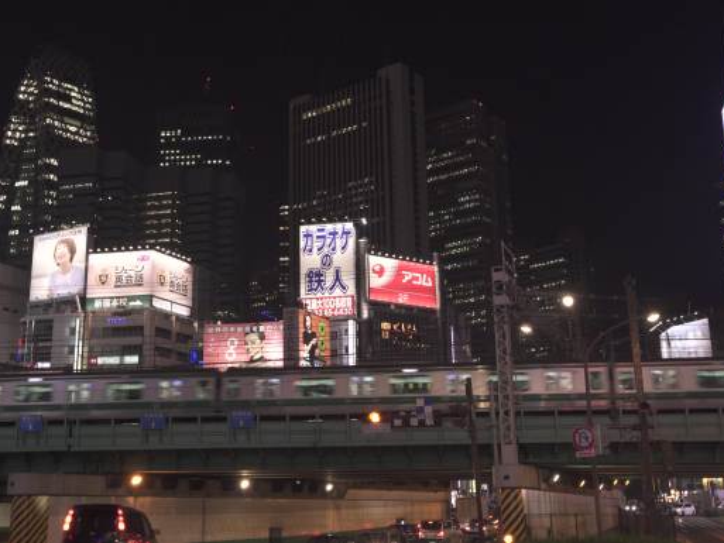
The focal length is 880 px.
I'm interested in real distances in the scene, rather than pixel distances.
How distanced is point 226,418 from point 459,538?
13934 mm

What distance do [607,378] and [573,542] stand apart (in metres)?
23.4

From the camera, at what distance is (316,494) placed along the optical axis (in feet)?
201

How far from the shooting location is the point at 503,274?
33.8 metres

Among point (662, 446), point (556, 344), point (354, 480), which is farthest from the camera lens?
point (556, 344)

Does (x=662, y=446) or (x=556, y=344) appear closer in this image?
(x=662, y=446)

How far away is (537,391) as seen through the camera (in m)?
45.2

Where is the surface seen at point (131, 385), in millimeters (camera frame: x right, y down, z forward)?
(-12496, 6217, 47225)

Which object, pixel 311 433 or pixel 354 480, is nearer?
pixel 311 433

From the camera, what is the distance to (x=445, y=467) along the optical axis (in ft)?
137

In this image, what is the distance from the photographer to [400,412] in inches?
1494

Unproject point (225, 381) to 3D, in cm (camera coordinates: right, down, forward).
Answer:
(-739, 595, 4715)

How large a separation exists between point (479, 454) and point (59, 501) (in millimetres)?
19849

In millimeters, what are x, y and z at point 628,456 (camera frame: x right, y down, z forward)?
(12823, 8907, 42946)

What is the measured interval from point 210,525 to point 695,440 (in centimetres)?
2526

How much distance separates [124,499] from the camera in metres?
43.2

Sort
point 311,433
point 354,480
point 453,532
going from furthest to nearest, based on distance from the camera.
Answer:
1. point 354,480
2. point 453,532
3. point 311,433

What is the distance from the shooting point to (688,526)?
72.0 m

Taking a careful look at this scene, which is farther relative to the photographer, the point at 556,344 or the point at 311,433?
the point at 556,344

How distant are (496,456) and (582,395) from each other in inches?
394

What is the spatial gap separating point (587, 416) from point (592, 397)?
7.31 meters

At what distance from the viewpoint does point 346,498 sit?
2656 inches

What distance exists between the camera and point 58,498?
40.4 meters
